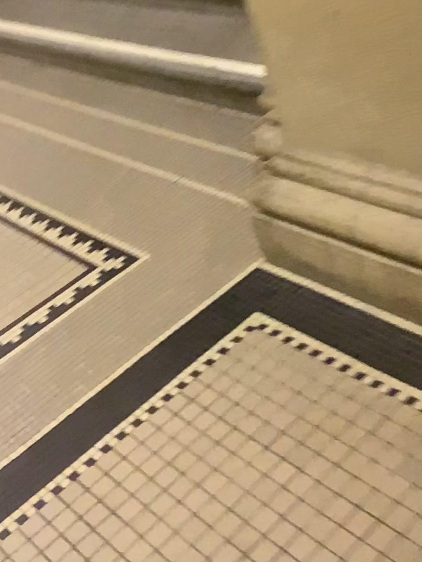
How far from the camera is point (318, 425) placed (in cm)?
173

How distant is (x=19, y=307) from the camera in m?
2.32

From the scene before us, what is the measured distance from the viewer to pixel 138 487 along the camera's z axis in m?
1.73

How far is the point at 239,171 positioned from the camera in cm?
257

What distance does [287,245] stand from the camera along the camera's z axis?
2.11 m

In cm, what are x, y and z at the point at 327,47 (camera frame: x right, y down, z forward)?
(22, -44, 174)

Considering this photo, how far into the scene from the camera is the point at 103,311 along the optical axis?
2.20m

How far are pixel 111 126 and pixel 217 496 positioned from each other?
1.69 m

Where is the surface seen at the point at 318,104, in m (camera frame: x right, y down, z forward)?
(0.22, -0.36, 1.86)

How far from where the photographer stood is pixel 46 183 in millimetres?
2835

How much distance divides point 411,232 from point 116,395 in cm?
68

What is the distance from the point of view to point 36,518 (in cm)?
173

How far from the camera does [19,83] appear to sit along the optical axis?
3.64 metres

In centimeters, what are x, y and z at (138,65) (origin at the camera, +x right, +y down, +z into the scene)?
(-26, -77, 327)
